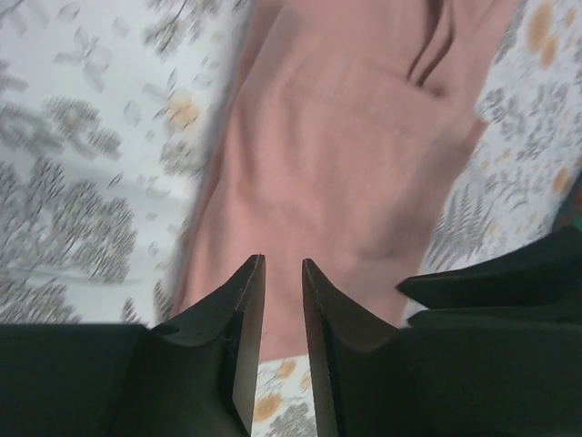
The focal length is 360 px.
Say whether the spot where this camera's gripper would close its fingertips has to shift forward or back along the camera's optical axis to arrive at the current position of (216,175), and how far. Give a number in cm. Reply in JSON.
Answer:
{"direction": "forward", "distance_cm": 4.3}

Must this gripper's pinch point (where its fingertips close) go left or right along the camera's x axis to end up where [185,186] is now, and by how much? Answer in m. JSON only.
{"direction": "left", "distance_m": 0.050}

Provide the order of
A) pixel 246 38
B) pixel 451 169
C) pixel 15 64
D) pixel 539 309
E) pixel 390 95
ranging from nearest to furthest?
pixel 15 64, pixel 246 38, pixel 539 309, pixel 390 95, pixel 451 169

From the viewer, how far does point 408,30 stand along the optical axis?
0.230 metres

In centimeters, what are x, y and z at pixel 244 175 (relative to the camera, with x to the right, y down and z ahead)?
(-2.2, -2.6, 20.1)

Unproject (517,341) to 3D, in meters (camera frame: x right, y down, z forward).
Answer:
(0.022, 0.011, 0.033)

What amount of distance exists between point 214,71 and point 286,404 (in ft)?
0.911

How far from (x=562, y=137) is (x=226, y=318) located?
1.743 feet

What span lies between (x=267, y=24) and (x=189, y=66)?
1.83 inches

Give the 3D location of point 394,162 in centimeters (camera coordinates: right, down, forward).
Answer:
(8.0, -4.3, 25.8)

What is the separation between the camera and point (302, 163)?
0.717ft

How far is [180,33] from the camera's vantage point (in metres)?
0.156

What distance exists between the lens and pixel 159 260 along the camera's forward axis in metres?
0.193

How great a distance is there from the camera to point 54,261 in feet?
0.533

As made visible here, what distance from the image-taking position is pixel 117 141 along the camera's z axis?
159 millimetres

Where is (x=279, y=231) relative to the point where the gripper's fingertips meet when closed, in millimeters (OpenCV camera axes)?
(-1, -12, 81)

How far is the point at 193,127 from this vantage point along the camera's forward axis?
176 millimetres

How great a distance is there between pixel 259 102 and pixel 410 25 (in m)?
0.121

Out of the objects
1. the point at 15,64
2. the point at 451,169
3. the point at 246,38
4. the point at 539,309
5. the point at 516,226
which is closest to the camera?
the point at 15,64

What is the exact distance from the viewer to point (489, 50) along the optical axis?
289mm

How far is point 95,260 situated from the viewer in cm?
17.3

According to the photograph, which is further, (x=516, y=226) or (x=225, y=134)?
(x=516, y=226)

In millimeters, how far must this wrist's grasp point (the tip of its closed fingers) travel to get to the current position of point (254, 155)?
76

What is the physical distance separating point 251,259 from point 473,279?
165 mm

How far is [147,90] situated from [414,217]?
0.227 meters

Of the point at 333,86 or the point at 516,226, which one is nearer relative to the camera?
the point at 333,86

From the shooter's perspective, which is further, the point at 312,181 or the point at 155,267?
the point at 312,181
